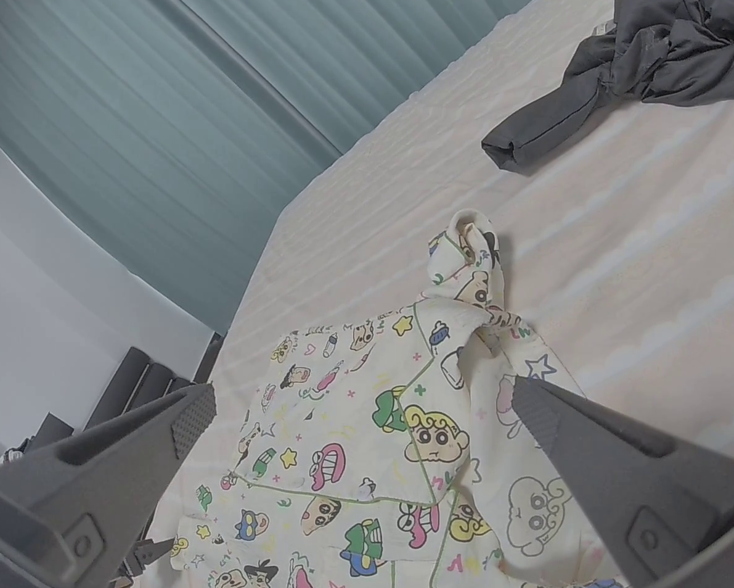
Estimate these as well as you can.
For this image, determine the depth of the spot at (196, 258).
About 74.5in from the camera.
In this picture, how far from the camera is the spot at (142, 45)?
Somewhere near 39.6in.
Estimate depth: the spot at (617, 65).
Depth: 9.1in.
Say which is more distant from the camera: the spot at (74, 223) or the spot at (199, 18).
Looks like the spot at (74, 223).
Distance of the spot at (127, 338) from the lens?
I'd say 70.0in.
